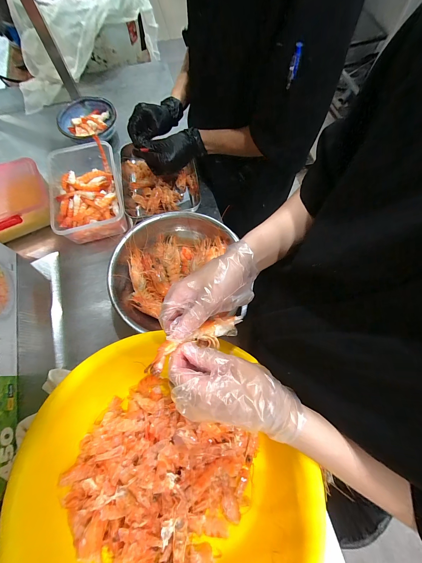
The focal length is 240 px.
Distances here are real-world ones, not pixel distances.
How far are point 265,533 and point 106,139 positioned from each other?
3.039 ft

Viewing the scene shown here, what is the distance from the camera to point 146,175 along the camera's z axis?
2.082 ft

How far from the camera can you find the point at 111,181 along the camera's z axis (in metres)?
0.61

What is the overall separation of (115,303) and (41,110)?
0.67m

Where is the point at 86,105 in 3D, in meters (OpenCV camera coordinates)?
(-0.349, -0.492, 0.666)

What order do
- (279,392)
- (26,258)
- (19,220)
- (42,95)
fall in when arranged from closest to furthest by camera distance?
(279,392) → (19,220) → (26,258) → (42,95)

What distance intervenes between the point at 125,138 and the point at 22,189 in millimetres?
306

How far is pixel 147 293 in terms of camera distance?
513 mm

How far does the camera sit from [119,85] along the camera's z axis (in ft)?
2.45

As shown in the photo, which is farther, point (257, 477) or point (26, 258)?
point (26, 258)

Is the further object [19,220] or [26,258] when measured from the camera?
[26,258]

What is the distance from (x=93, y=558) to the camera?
35.9 centimetres

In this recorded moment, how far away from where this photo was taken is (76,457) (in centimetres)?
40.6

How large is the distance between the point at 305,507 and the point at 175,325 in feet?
1.03

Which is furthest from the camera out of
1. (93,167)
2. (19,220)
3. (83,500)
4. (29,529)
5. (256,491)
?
(93,167)

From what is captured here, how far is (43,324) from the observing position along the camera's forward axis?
1.828 feet

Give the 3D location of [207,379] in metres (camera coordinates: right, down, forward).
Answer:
(-0.004, 0.102, 0.246)

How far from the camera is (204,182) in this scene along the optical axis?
654mm

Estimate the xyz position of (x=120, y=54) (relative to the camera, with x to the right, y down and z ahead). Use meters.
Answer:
(-0.296, -0.738, 0.777)

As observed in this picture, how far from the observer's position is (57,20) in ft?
2.15

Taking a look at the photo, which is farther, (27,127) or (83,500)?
(27,127)

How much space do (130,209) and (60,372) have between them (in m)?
0.41

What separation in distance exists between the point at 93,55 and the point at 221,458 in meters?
1.12
